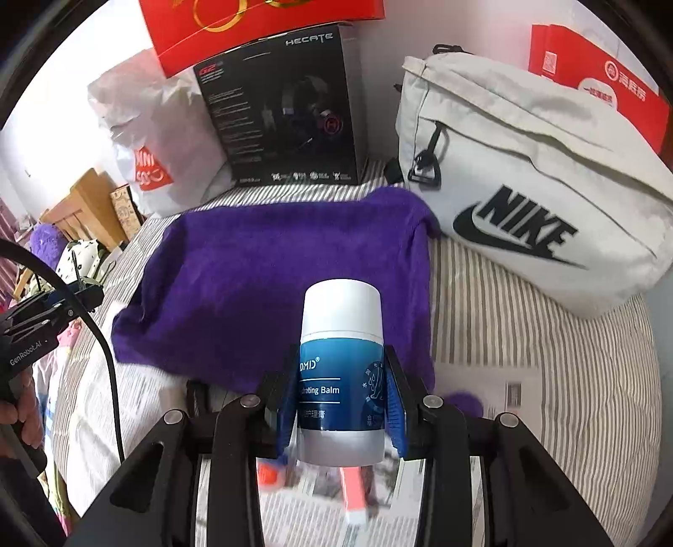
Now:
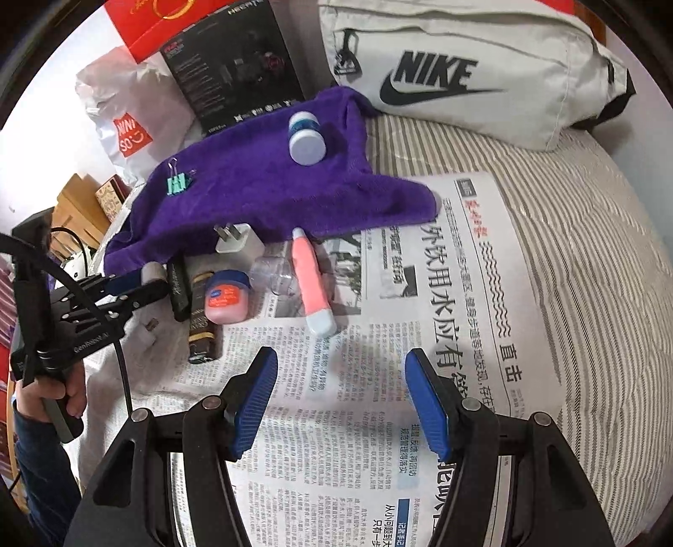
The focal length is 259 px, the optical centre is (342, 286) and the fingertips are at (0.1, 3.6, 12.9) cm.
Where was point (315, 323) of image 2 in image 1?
[353, 517]
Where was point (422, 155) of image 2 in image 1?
[482, 323]
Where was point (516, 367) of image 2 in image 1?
out of view
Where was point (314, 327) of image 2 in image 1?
[351, 520]
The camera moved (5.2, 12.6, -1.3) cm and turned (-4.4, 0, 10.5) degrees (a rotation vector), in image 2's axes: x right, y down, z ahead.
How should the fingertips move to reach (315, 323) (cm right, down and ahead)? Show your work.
Same point in image 1: (353, 517)
Lens distortion: too large to triangulate
Depth: about 15.4 cm
Right of the camera = (x - centre x) * depth / focal length = (315 - 342) * 15.4 / 259 = -1.6 cm
Down from the camera = (y - centre y) * depth / focal length = (323 - 286) * 15.4 / 259 = 2.2 cm
Offset = (right, down, depth) - fingertips = (-1.6, 2.2, 15.4) - (0.1, 3.6, 12.9) = (-1.7, -1.4, 2.5) cm
If I closed now, would that point be between the fingertips? no
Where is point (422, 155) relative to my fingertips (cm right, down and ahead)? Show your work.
Same point in image 1: (482, 323)
Lens distortion: too large to triangulate
Depth: about 22.7 cm
Right of the camera: about 8.1 cm
Down from the camera: about -13.1 cm
Offset = (right, down, depth) - fingertips = (8.1, -13.1, 22.7) - (0.1, 3.6, 12.9) = (8.0, -16.7, 9.8) cm
If I closed now, would that point be between the fingertips? no
